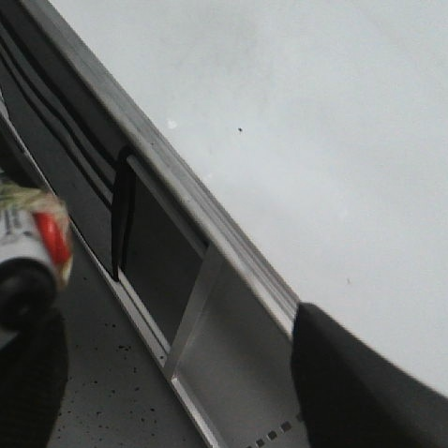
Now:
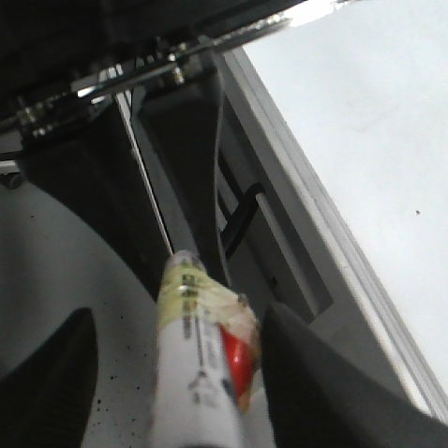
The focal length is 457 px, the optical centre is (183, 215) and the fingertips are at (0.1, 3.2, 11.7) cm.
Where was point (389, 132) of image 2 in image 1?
[202, 59]
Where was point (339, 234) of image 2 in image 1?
[179, 171]
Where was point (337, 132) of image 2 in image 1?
[158, 72]
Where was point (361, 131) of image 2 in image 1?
[178, 65]
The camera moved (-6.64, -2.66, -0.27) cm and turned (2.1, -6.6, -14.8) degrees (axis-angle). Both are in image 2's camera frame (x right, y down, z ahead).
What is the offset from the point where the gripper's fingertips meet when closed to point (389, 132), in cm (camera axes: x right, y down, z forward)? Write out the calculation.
Match in image 1: (202, 59)
Lens distortion: small
Without the rotation = (202, 59) rotated by (-2.1, 6.6, 14.8) degrees = (292, 92)
Shift in x = 292 − 389 = -97 px
Pixels from centre = 292 − 183 = 109 px
Depth = (focal length × move right − pixels from centre × move ahead) / shift = (457 × (-6.64) − 109 × (-0.27)) / (-97) = (-3034.48 − (-29.43)) / (-97) = -3005.05 / (-97) = 31.0 cm
Right of the camera ≈ 13.7 cm
Down from the camera ≈ -5.5 cm
From the fingertips = (right, down, depth) − fingertips = (13.7, -5.5, 31.0) − (0.1, 3.2, 11.7) = (13.6, -8.7, 19.3) cm
Would closing now pinch that exact spot? no
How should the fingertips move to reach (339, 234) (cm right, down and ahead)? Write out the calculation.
Match in image 1: (179, 171)
Lens distortion: small
Without the rotation = (179, 171) rotated by (-2.1, 6.6, 14.8) degrees = (240, 195)
Shift in x = 240 − 339 = -99 px
Pixels from centre = 240 − 183 = 57 px
Depth = (focal length × move right − pixels from centre × move ahead) / shift = (457 × (-6.64) − 57 × (-0.27)) / (-99) = (-3034.48 − (-15.39)) / (-99) = -3019.09 / (-99) = 30.5 cm
Right of the camera = (x − centre x) × depth / focal length = (339 − 183) × 30.5 / 457 = 10.4 cm
Down from the camera = (y − centre y) × depth / focal length = (234 − 215) × 30.5 / 457 = 1.3 cm
From the fingertips = (right, down, depth) − fingertips = (10.4, 1.3, 30.5) − (0.1, 3.2, 11.7) = (10.3, -1.9, 18.8) cm
Would closing now pinch that exact spot? no
